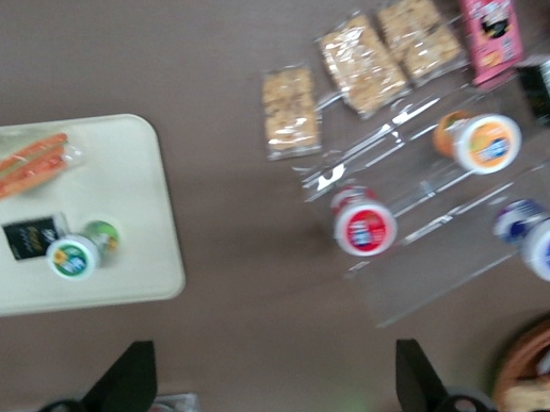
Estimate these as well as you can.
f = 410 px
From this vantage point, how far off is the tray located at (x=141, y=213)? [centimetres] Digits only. 58.9
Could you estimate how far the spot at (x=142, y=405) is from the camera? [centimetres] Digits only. 13.2
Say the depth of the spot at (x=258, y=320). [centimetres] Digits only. 63.0
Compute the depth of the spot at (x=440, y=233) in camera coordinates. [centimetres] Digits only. 52.7
